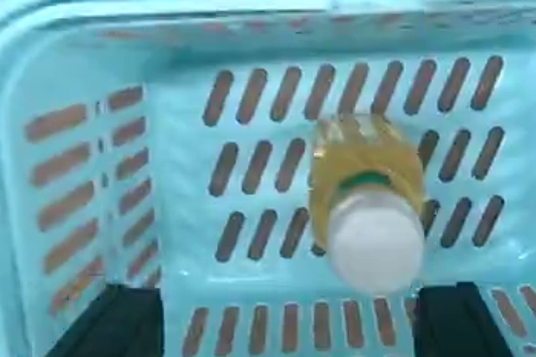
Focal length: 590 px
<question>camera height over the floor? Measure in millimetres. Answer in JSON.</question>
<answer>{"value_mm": 386}</answer>
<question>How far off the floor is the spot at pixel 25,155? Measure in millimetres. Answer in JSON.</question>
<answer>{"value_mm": 154}</answer>
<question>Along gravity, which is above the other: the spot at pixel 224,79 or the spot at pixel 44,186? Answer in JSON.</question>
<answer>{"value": "spot at pixel 44,186"}</answer>
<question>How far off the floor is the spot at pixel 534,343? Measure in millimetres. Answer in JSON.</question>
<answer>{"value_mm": 80}</answer>
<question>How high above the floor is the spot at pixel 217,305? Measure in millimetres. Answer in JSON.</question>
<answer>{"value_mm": 22}</answer>
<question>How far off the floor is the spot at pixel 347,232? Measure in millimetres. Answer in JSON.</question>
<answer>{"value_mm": 159}</answer>
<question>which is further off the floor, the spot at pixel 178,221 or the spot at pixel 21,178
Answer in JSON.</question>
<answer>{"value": "spot at pixel 21,178"}</answer>
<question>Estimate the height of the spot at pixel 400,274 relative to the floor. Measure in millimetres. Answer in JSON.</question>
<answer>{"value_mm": 161}</answer>
